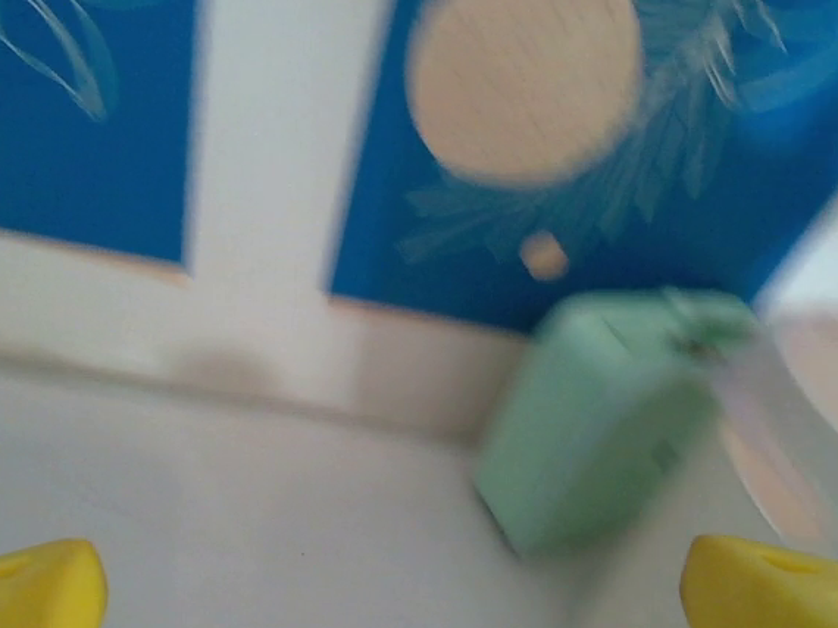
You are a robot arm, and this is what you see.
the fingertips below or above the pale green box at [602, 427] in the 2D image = below
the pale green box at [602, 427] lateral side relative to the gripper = right
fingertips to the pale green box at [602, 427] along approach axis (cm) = 27.9
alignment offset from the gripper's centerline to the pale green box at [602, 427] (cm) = right: 15.3, then down: 15.4
